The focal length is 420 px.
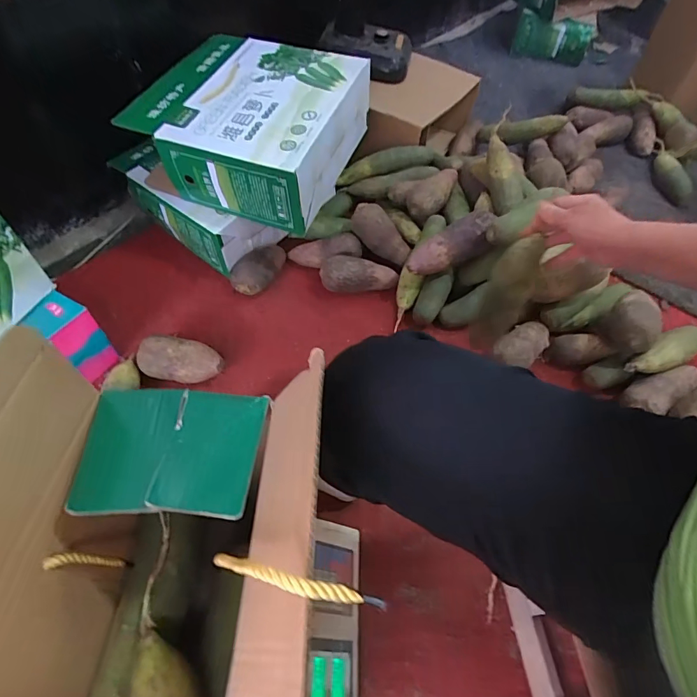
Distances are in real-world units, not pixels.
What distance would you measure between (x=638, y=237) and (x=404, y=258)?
0.517 m

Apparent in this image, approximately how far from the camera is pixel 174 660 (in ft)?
1.067

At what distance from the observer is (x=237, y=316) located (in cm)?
84.7

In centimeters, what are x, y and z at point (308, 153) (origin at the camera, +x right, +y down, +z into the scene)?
(-6.6, -32.0, 69.3)

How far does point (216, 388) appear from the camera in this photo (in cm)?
74.6

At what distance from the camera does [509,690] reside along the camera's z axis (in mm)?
524

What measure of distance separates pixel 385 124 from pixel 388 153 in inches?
3.73

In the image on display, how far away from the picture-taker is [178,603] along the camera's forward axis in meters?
0.371

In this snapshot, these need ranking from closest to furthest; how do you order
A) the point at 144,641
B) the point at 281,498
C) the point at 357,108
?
the point at 281,498
the point at 144,641
the point at 357,108

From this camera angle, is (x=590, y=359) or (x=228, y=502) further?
(x=590, y=359)

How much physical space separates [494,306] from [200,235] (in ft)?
1.897

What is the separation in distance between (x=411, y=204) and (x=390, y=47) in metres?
0.519

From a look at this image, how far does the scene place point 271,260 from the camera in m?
0.893

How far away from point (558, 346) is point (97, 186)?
1019mm

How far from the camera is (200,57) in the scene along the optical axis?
84.4 centimetres

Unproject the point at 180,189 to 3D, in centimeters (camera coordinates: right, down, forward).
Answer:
(-32.5, -30.8, 81.6)

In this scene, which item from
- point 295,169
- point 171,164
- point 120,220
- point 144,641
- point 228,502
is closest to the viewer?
point 228,502

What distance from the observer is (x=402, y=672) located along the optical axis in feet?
1.717

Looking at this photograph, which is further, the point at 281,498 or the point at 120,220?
the point at 120,220

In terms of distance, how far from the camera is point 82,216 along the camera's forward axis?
0.936 metres

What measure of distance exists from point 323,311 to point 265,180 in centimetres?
28.1

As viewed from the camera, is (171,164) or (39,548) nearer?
(39,548)

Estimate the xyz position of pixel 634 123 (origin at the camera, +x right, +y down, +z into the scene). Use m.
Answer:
(0.891, -0.701, 1.312)
